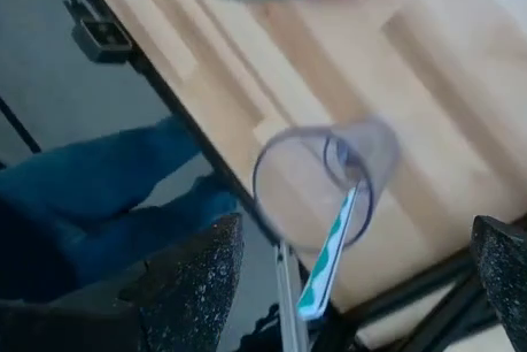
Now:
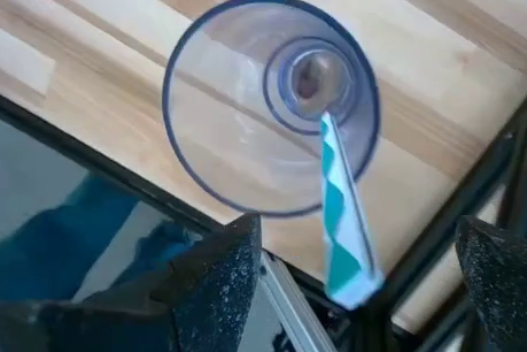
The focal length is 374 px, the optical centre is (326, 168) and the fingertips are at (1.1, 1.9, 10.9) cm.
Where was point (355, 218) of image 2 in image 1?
[328, 273]
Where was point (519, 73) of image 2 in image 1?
[511, 202]
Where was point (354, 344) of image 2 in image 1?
[321, 339]
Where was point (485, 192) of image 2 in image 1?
[445, 280]
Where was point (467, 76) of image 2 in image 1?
[473, 187]
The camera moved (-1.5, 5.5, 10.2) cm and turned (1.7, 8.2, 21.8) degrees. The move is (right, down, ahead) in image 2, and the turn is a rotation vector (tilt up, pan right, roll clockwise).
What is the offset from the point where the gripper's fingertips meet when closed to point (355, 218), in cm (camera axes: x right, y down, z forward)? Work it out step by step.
In image 1: (328, 273)
Lens distortion: small
Corrected for the turn = (328, 273) rotated by (-1.7, -8.2, -21.8) degrees = (317, 287)
Disparity in y = 287 − 218 = 69 px
Pixels from centre = 287 − 168 = 119 px
Depth = (focal length × move down − pixels from centre × move ahead) / disparity = (374 × 5.5 − 119 × 10.2) / 69 = (2057 − 1213.8) / 69 = 843.2 / 69 = 12.2 cm
Right of the camera = (x − centre x) × depth / focal length = (355 − 326) × 12.2 / 374 = 0.9 cm
Down from the camera = (y − centre y) × depth / focal length = (218 − 168) × 12.2 / 374 = 1.6 cm
From the fingertips = (right, down, depth) − fingertips = (0.9, 1.6, 12.2) − (1.1, 1.9, 10.9) = (-0.2, -0.3, 1.3) cm
Between the fingers? maybe
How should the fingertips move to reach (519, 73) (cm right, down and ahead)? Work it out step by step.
In image 1: (511, 202)
Lens distortion: small
Corrected for the turn = (511, 202) rotated by (-1.7, -8.2, -21.8) degrees = (451, 153)
Disparity in y = 153 − 73 = 80 px
Pixels from centre = 153 − 168 = -15 px
Depth = (focal length × move down − pixels from centre × move ahead) / disparity = (374 × 5.5 − (-15) × 10.2) / 80 = (2057 − (-153)) / 80 = 2210 / 80 = 27.6 cm
Right of the camera ≈ 14.4 cm
Down from the camera ≈ -7.1 cm
From the fingertips = (right, down, depth) − fingertips = (14.4, -7.1, 27.6) − (1.1, 1.9, 10.9) = (13.3, -9.0, 16.7) cm
Between the fingers? no
